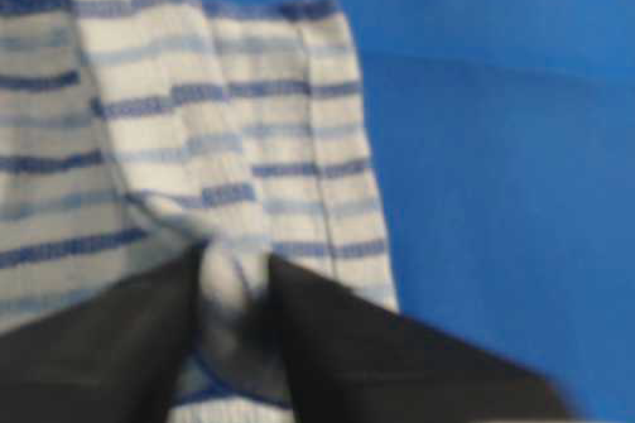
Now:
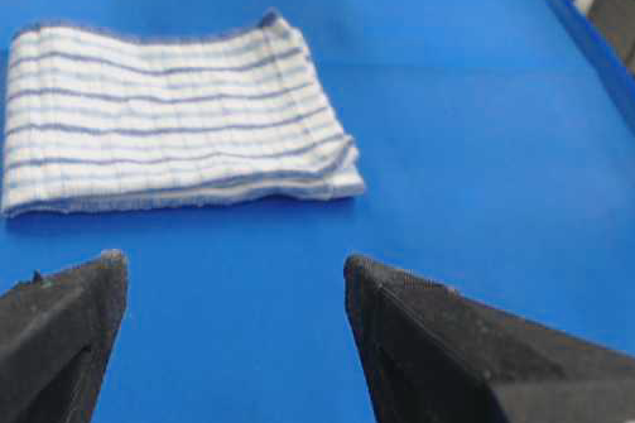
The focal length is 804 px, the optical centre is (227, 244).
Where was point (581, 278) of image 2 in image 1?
out of view
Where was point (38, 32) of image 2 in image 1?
out of view
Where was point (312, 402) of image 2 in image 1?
out of view
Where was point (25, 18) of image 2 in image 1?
out of view
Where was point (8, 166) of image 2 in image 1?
out of view
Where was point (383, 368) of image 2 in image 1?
on the gripper
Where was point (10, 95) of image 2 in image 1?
out of view
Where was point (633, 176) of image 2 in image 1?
out of view
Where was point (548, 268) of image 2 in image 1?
out of view
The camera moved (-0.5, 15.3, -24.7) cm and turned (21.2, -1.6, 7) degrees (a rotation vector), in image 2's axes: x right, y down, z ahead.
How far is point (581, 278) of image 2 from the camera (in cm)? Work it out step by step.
In image 1: out of view, so can't triangulate
Depth by eye: about 42.1 cm
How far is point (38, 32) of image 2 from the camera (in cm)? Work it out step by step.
In image 1: out of view, so can't triangulate
Depth by eye: about 47.8 cm
